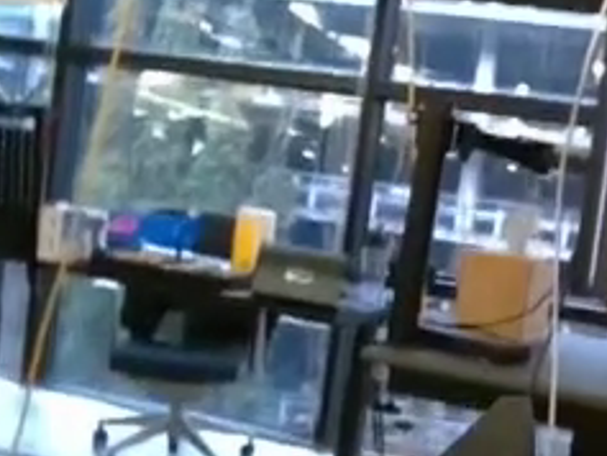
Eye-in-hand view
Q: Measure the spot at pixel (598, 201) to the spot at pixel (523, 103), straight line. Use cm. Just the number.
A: 244.7
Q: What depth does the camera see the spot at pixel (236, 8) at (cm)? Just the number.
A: 390.1
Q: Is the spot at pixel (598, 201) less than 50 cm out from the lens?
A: no
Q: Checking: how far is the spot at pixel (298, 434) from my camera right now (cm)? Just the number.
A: 360.4
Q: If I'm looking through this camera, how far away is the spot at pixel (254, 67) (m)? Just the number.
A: 3.860
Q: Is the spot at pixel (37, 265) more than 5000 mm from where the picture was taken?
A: no
